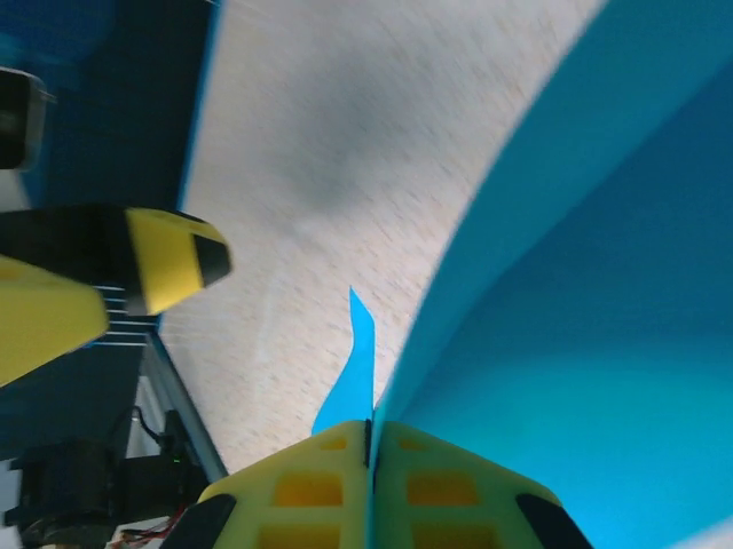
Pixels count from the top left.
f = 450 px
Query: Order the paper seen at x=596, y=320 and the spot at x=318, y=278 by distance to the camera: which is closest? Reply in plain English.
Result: Of the paper seen at x=596, y=320 and the spot at x=318, y=278, nearest the camera position is the paper seen at x=596, y=320.
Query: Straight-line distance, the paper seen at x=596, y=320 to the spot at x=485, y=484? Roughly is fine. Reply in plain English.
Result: A straight line from the paper seen at x=596, y=320 to the spot at x=485, y=484 would be 0.11 m long.
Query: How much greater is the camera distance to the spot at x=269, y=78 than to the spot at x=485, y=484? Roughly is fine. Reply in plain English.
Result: The spot at x=269, y=78 sits deeper in the scene than the spot at x=485, y=484, by 0.37 m.
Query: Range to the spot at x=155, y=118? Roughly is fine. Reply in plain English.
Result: From the viewpoint of this photo, the spot at x=155, y=118 is 0.66 m away.
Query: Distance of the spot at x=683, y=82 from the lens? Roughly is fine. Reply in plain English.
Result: The depth of the spot at x=683, y=82 is 0.15 m.
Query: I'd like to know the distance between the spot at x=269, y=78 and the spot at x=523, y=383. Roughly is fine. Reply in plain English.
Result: Measured in 3D, the distance from the spot at x=269, y=78 to the spot at x=523, y=383 is 0.38 m.
